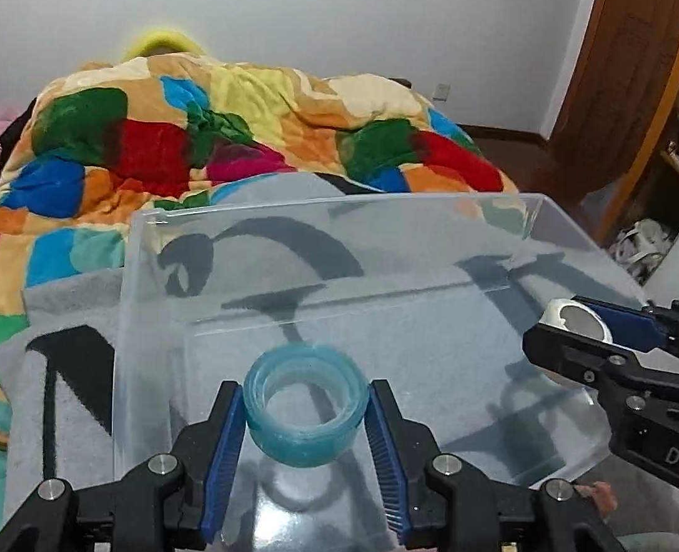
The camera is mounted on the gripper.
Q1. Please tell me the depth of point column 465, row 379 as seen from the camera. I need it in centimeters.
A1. 21 cm.

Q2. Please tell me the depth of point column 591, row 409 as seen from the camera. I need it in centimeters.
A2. 20 cm.

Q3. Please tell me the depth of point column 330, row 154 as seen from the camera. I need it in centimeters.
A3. 69 cm.

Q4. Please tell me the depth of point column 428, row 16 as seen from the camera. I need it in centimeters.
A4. 147 cm.

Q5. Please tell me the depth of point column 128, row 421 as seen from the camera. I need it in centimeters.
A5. 9 cm.

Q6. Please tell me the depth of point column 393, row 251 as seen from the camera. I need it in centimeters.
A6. 23 cm.

